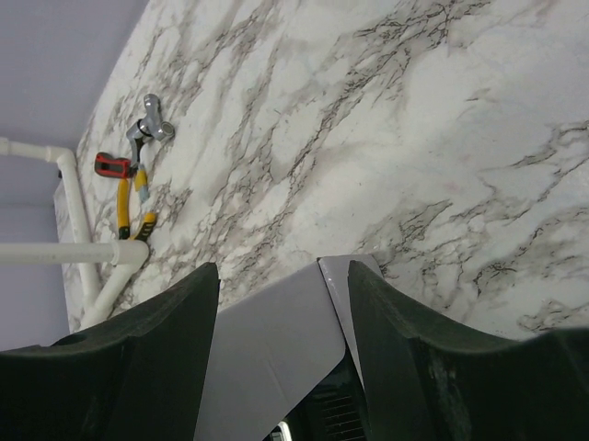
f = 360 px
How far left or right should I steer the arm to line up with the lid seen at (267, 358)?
Left by 0.8 cm
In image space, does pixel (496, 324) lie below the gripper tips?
Yes
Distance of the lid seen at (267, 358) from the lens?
16.4 cm
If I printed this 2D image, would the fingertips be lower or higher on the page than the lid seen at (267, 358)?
Higher
